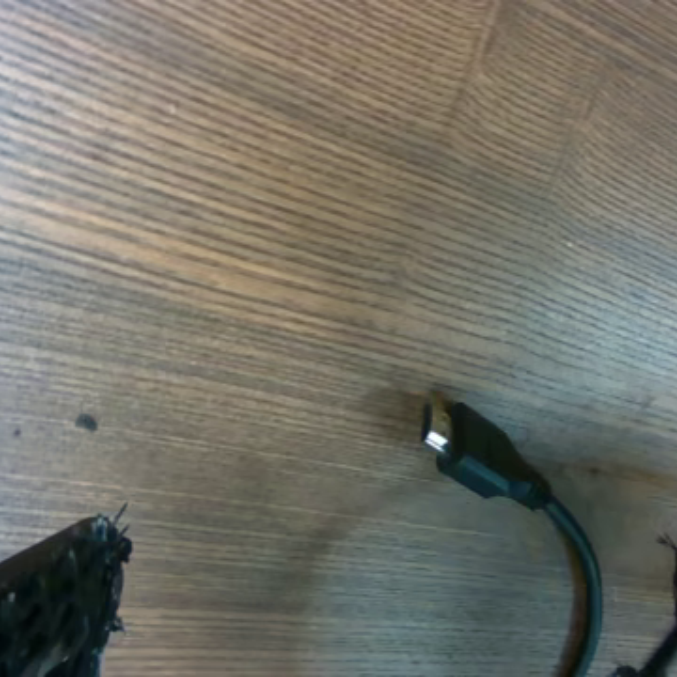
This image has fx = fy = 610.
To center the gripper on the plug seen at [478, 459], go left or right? right
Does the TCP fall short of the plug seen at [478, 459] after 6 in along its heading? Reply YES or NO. NO
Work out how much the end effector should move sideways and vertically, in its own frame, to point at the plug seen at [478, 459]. right: 0.8 in and down: 1.2 in
